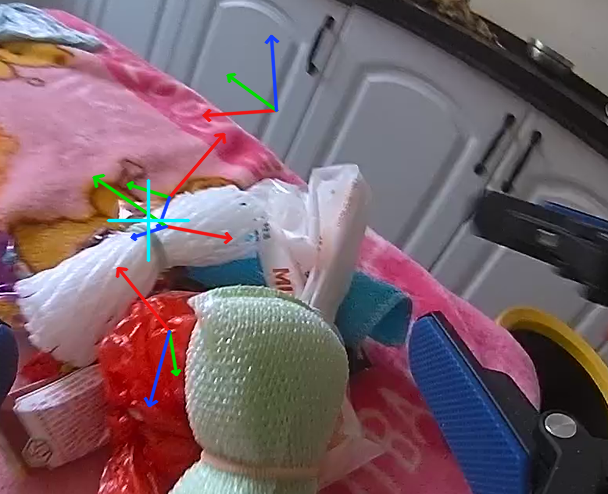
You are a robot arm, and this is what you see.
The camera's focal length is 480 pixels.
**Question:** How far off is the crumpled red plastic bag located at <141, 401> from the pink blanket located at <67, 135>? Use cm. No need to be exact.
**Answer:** 29 cm

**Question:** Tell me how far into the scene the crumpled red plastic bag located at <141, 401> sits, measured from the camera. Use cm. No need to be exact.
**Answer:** 17 cm

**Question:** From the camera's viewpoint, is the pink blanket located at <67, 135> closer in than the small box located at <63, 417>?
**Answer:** no

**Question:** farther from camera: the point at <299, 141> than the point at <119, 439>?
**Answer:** yes

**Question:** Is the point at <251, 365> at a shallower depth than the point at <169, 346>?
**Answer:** yes

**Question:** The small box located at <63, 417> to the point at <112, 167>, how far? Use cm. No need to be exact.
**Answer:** 23 cm

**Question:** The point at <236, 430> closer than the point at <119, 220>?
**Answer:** yes

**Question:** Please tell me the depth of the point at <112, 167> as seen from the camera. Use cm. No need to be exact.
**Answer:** 36 cm

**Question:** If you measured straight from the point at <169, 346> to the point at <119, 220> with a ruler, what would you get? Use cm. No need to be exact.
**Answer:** 18 cm

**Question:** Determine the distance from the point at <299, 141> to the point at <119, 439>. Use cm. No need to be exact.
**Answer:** 91 cm

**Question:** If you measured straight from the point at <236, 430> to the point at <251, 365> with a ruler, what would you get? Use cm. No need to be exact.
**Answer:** 2 cm

